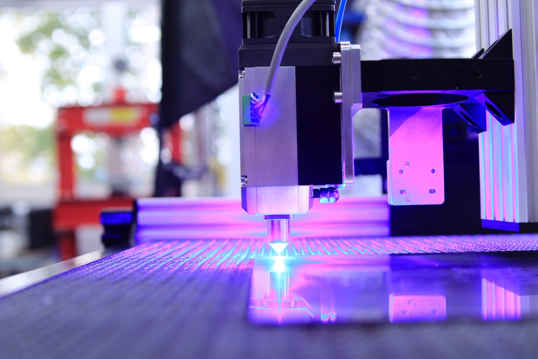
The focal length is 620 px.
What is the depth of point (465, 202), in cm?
39.7
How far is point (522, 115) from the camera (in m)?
0.32
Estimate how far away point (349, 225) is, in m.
0.40
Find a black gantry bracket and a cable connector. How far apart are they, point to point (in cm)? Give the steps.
Black gantry bracket: at (447, 83), depth ≈ 28.3 cm
Cable connector: at (251, 110), depth ≈ 27.3 cm
Offset in the image plane ≈ 9.0 cm
Depth offset = 28.3 − 27.3 = 1.0 cm
Distance = √(offset in the image plane² + depth offset²) = √(9.0² + 1.0²) = 9.1 cm
